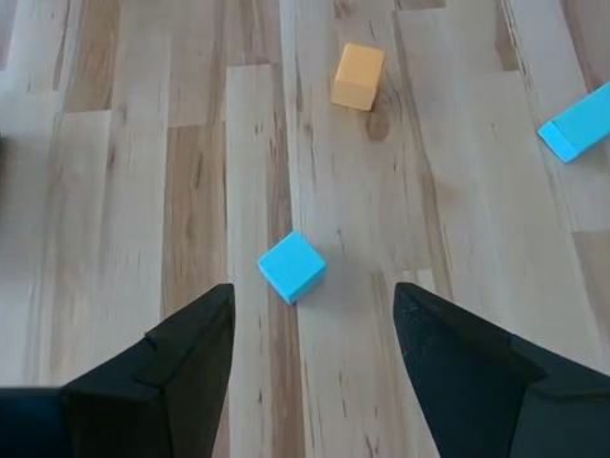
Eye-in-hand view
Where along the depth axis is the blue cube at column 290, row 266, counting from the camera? 0.241 m
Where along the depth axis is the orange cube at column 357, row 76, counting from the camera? 0.278 m
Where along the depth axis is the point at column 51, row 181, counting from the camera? 0.285 m
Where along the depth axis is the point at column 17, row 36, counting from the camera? 0.324 m
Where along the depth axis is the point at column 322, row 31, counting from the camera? 0.324 m
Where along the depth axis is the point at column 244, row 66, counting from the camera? 0.314 m
